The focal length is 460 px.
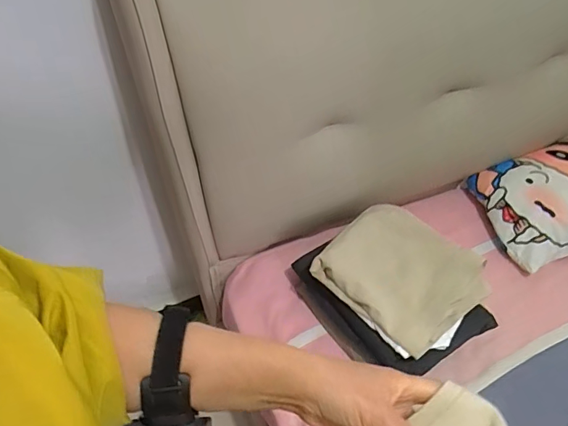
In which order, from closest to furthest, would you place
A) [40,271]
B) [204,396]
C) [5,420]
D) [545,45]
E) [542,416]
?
1. [5,420]
2. [40,271]
3. [204,396]
4. [542,416]
5. [545,45]

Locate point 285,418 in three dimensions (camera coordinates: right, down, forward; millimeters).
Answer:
(3, 389, 872)

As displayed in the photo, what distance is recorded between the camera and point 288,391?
13.93 inches

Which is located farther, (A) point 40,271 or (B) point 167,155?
(B) point 167,155

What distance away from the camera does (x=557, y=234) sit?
106.1 cm

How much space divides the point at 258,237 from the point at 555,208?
700 millimetres

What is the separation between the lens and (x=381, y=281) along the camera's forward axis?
876mm

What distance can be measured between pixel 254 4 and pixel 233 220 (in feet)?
1.491

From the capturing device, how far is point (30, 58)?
965 mm

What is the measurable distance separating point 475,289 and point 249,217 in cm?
49.4

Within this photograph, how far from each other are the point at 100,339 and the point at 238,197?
0.728 meters

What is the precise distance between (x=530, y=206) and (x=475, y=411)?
89.4cm

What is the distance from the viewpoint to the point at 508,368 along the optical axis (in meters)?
0.929

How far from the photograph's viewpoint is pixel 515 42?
1031mm

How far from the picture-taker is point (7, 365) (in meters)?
0.238

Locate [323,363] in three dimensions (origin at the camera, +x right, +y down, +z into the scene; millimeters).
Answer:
(31, 118, 363)

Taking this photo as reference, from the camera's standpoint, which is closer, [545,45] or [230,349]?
[230,349]

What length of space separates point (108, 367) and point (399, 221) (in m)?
0.732

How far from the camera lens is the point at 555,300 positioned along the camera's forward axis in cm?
103.5

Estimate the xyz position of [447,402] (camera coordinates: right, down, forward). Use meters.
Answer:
(0.127, 0.147, 0.358)

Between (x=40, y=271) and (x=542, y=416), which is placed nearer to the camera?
(x=40, y=271)

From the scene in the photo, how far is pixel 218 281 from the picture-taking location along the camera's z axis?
3.532ft

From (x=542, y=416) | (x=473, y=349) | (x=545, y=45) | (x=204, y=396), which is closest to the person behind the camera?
(x=204, y=396)
